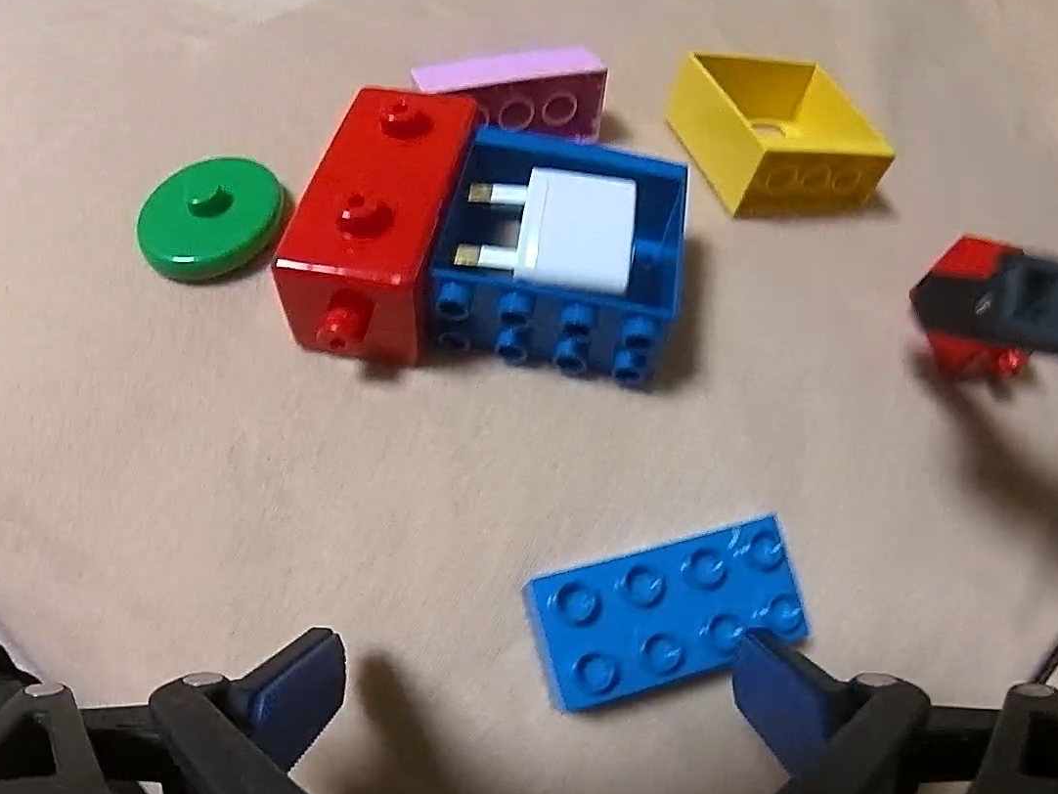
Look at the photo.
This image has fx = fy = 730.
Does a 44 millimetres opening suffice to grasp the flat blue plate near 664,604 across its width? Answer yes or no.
yes

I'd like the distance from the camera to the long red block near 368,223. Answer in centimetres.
around 16.4 centimetres

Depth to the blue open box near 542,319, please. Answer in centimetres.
around 18.2 centimetres

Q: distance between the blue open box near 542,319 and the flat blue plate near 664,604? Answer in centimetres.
around 7.7 centimetres

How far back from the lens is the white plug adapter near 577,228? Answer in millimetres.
around 177 millimetres

